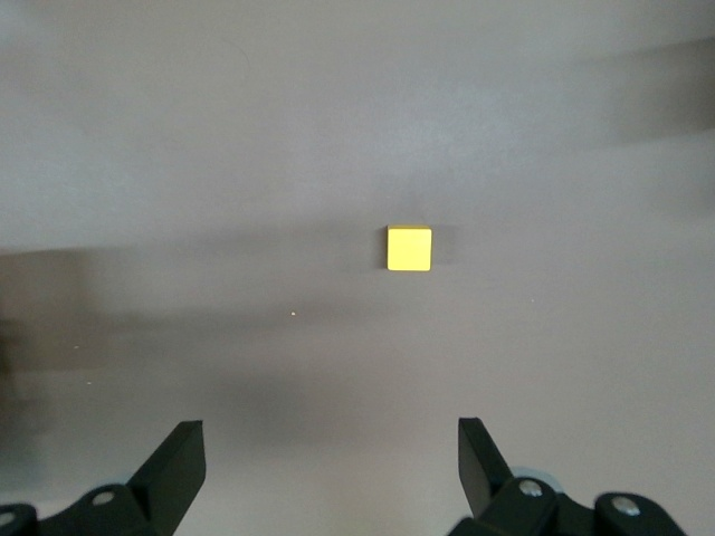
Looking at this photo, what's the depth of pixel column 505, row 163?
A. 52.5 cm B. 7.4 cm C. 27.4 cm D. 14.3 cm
A
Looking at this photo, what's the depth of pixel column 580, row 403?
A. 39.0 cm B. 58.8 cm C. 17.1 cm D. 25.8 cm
B
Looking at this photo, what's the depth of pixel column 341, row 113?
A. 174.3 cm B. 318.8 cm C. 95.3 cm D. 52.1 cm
D
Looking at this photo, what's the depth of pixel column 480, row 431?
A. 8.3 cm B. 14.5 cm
B
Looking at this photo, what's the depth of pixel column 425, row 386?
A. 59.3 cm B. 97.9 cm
A
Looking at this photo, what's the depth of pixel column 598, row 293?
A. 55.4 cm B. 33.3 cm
A
